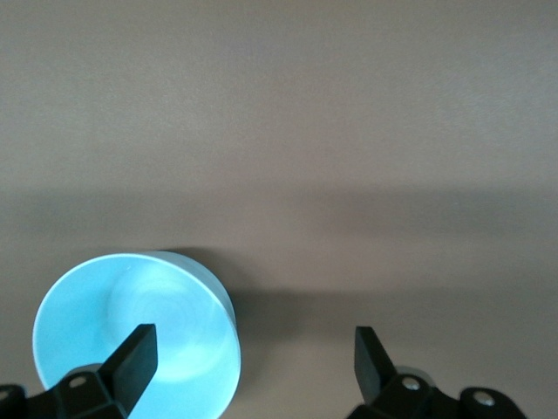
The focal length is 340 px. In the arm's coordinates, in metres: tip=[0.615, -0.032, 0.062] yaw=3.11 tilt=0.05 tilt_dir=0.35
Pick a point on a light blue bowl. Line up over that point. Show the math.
Light blue bowl: pixel (113, 292)
Going straight down, the gripper lands at: (268, 288)
Gap right in the image ≈ -0.105 m
Gap up in the image ≈ -0.003 m
Image right, in the arm's axes = (cos(yaw), sin(yaw)) = (cos(3.11), sin(3.11)) = (-1.000, 0.032)
Image up, in the arm's axes = (-sin(yaw), cos(yaw)) = (-0.032, -1.000)
Move = gap right · image right + gap up · image up = -0.105 · (-1.000, 0.032) + (-0.003) · (-0.032, -1.000) = (0.105, 0.000) m
Goal = tip + move = (0.615, -0.032) + (0.105, 0.000) = (0.720, -0.032) m
Distance to move = √(0.105² + 0.000²) = 0.105 m
Already lined up (within 0.02 m)? 0.105 ≥ 0.02, so no
